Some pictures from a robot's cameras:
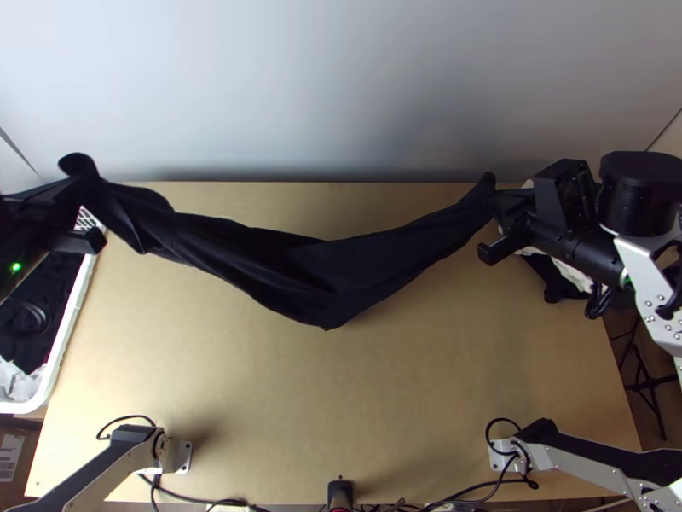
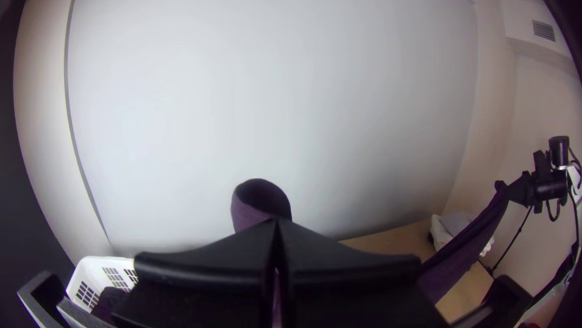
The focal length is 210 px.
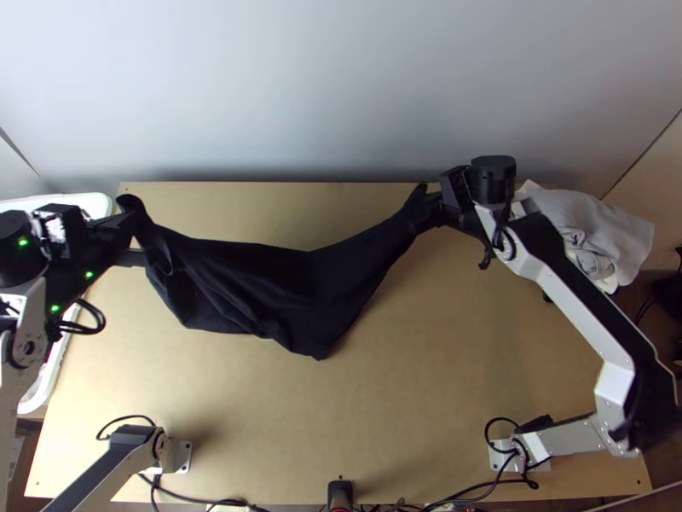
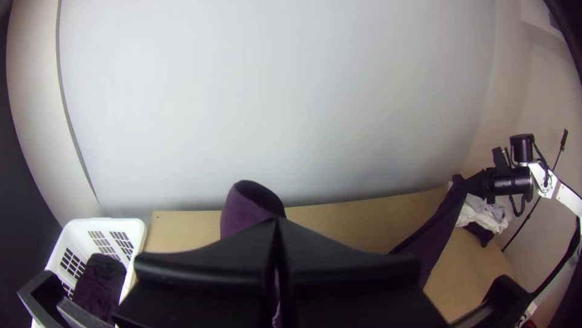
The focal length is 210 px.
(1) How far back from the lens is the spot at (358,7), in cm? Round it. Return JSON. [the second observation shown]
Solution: {"answer_cm": 53}
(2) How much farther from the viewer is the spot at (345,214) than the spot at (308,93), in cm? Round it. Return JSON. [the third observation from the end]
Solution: {"answer_cm": 21}
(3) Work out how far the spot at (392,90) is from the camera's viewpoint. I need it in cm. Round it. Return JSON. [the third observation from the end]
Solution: {"answer_cm": 67}
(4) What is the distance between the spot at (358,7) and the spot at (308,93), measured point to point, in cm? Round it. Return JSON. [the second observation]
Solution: {"answer_cm": 36}
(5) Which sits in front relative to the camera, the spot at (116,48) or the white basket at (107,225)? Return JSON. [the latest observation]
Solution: {"answer": "spot at (116,48)"}
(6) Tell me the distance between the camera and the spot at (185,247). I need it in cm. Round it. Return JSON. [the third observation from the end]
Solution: {"answer_cm": 73}
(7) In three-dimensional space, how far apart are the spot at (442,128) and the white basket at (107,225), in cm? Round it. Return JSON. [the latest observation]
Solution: {"answer_cm": 130}
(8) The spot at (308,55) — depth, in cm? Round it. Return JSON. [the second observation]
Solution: {"answer_cm": 57}
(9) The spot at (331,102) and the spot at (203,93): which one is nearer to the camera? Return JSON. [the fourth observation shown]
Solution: {"answer": "spot at (203,93)"}
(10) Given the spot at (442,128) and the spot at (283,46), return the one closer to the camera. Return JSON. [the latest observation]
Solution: {"answer": "spot at (283,46)"}
